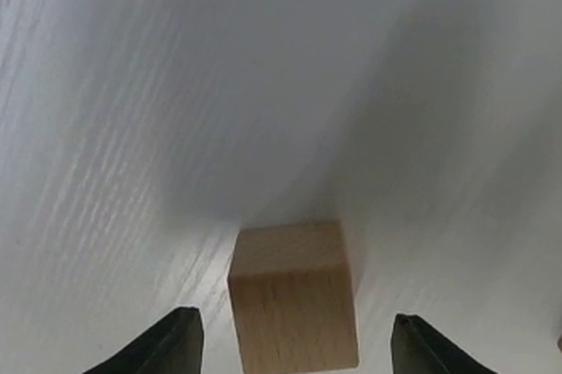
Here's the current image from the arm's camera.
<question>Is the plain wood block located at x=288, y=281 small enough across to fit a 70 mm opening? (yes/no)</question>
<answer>Yes</answer>
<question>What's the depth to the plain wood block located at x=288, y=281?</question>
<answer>152 mm</answer>
